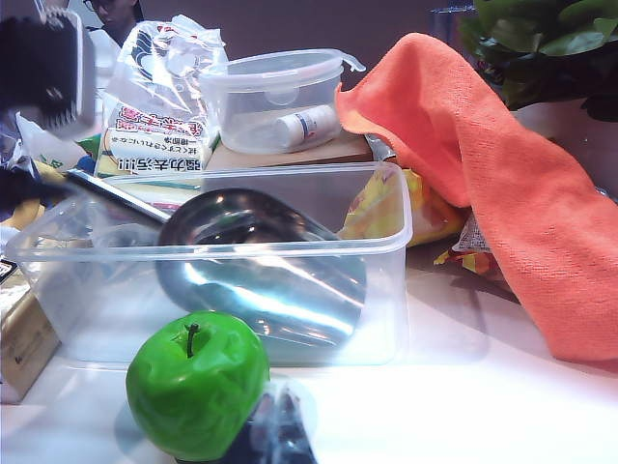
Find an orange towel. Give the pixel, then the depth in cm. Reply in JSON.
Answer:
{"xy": [502, 184], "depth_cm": 30.8}

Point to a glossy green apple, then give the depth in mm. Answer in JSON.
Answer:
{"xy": [198, 382], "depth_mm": 227}

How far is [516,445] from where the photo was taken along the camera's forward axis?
248 mm

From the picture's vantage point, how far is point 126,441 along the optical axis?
0.276 m

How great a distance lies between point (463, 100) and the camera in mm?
313

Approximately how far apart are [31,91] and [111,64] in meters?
0.334

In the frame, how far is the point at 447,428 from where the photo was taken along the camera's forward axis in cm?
26.1

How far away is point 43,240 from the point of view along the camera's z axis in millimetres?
325

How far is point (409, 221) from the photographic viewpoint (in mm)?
284

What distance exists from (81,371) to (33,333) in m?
0.045

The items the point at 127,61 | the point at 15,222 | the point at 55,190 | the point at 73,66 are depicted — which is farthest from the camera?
the point at 127,61

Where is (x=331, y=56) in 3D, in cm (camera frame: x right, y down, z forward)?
(1.9, -19.1, 48.3)

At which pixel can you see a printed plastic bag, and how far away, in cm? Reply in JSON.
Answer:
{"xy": [158, 107], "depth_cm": 51.2}

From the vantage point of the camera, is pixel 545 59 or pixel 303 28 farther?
pixel 303 28

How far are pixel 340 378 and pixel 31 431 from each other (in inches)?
8.19

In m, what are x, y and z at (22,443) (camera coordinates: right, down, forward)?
(-0.188, 0.137, 0.282)

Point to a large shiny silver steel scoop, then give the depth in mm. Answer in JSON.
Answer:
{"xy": [261, 275], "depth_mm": 286}

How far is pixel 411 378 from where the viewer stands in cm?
29.7

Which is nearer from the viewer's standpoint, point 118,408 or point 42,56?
point 42,56

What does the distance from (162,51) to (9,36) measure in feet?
1.045

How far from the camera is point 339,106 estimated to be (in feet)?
1.337
